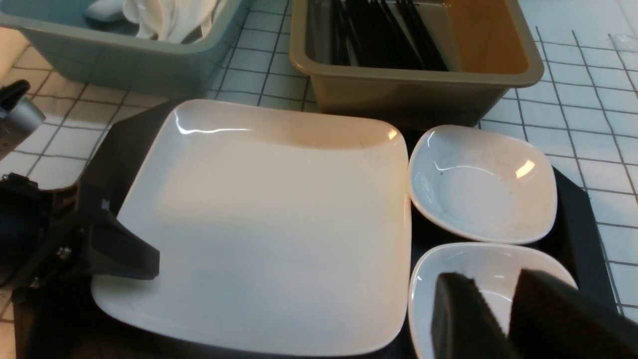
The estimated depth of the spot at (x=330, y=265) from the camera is 371 millimetres.
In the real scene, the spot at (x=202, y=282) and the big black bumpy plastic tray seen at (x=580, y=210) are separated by 322 millimetres, point to point.
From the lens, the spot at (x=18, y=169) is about 423 millimetres away.
